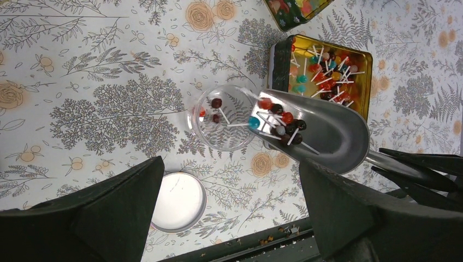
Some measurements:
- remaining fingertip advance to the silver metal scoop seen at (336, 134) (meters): 0.097
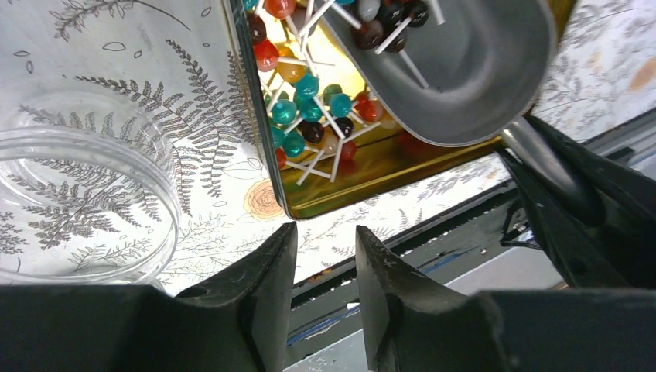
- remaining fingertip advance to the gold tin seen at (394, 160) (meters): 0.077
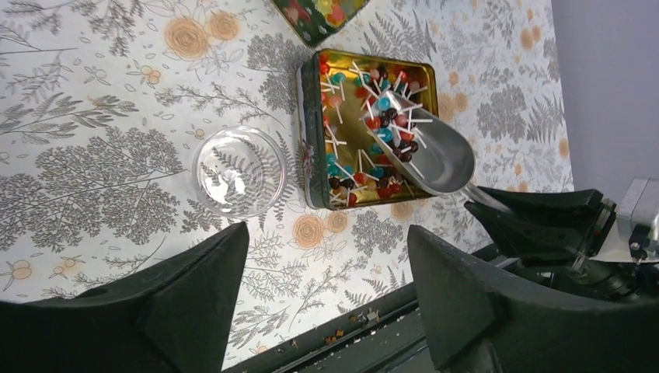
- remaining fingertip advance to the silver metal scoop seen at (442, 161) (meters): 0.205
